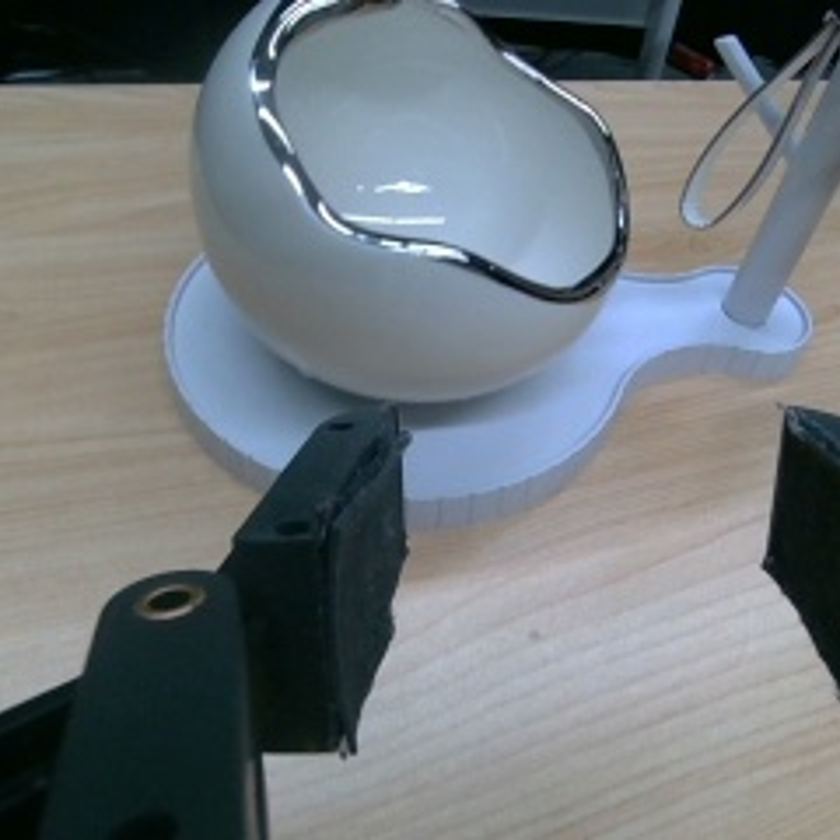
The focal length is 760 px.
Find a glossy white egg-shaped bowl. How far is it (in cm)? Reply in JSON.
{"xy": [411, 183], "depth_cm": 27.7}
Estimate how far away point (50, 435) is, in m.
0.241
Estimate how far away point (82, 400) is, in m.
0.252
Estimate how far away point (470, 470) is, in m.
0.243
